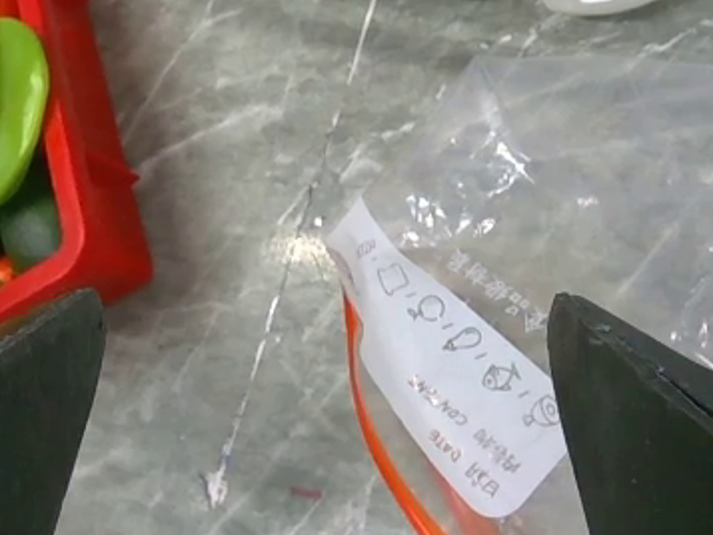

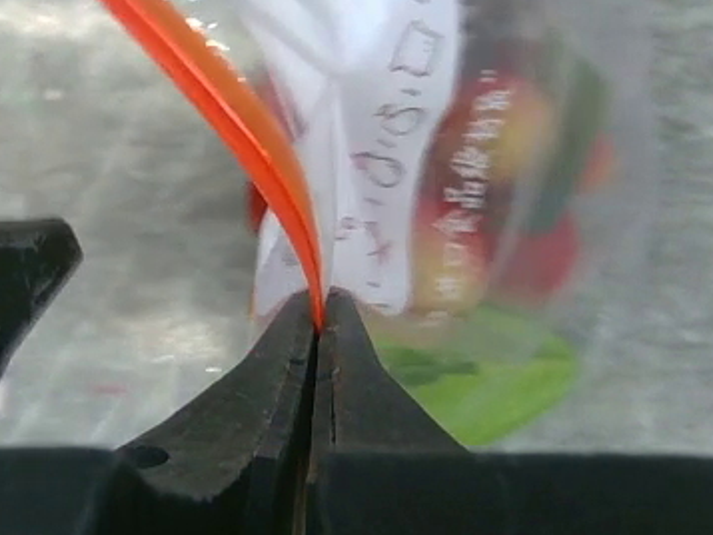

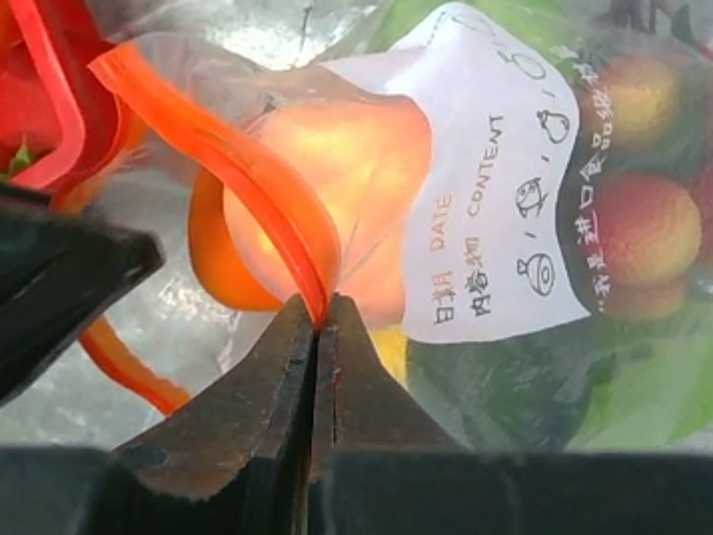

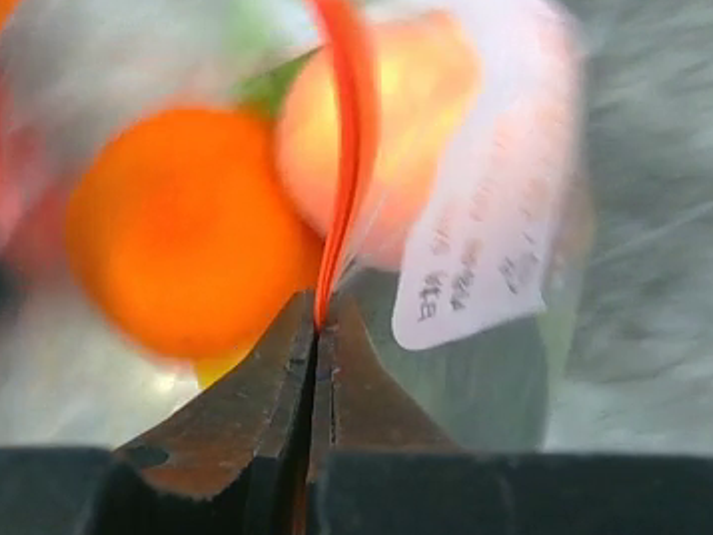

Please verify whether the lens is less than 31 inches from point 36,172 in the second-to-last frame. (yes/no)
Yes.
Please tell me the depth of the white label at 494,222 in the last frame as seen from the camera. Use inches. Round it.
~7 inches.
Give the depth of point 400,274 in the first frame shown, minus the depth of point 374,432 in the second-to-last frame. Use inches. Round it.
8 inches.
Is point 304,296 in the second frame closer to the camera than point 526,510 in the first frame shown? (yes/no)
Yes.
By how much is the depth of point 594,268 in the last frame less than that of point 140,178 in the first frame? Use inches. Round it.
3 inches.
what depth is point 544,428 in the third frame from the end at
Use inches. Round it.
~14 inches.
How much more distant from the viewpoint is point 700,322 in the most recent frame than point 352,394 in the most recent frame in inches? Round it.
~10 inches.
